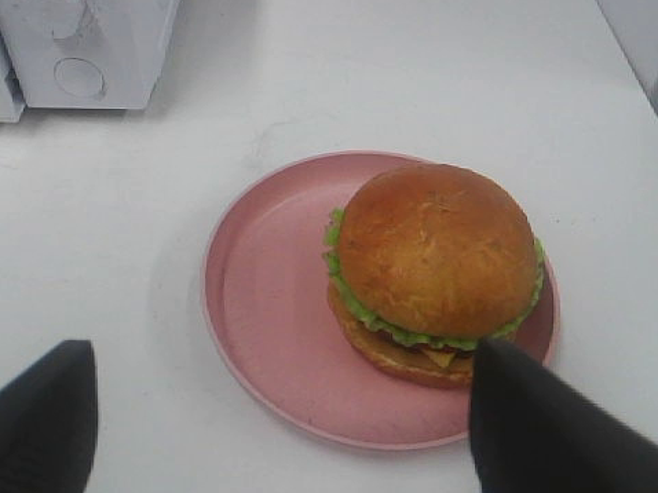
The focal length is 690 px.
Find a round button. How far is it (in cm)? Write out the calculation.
Position in the image: (79, 76)
Opposite edges: (55, 77), (102, 77)
Span in the image = 102 - 55 = 47 px
Actual span ≈ 3.5 cm
Distance from the camera = focal length * actual span / span in the image = 690 * 3.5 / 47 = 51.4 cm
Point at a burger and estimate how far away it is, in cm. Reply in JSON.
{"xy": [437, 267], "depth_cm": 32.7}
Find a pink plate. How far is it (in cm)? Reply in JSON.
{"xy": [282, 344], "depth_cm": 40.1}
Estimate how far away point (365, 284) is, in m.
0.35
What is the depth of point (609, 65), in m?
0.59
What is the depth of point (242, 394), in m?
0.39
